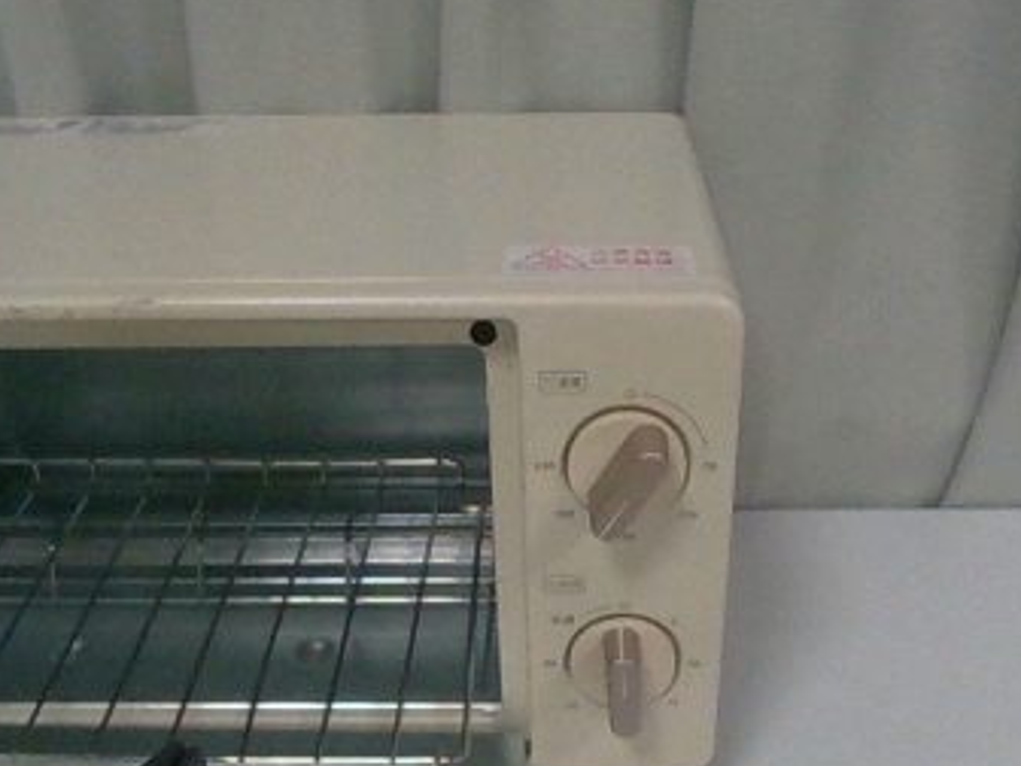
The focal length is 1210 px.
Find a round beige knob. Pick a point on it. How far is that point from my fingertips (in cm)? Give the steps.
Where the fingertips would meet: pixel (646, 751), depth ≈ 10.0 cm
Round beige knob: pixel (627, 463), depth ≈ 34.6 cm
Ahead = object depth - fingertip depth = 34.6 - 10.0 = 24.6 cm
Right of the fingertips ≈ 1.4 cm
Down from the fingertips ≈ -2.7 cm
Distance = sqrt(ahead^2 + right^2 + down^2) = sqrt(24.6^2 + 1.4^2 + (-2.7)^2) = 24.8 cm
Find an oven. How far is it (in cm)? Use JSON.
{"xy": [25, 451], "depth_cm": 53.8}
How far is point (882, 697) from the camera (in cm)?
49.7
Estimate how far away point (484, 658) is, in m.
0.450
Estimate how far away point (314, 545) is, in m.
0.502
